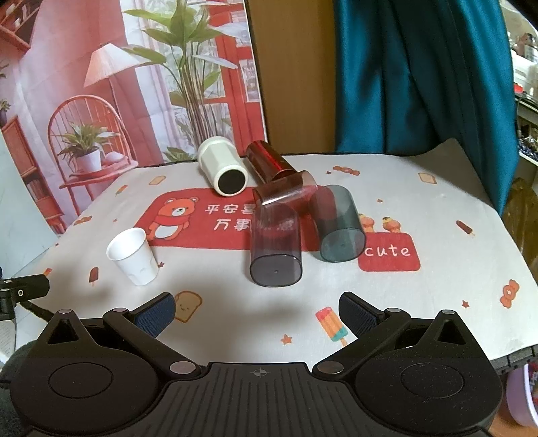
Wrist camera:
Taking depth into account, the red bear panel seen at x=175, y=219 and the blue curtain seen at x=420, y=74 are 56.4 centimetres apart.
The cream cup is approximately 7.6 centimetres in width.
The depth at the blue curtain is 33.8 centimetres.
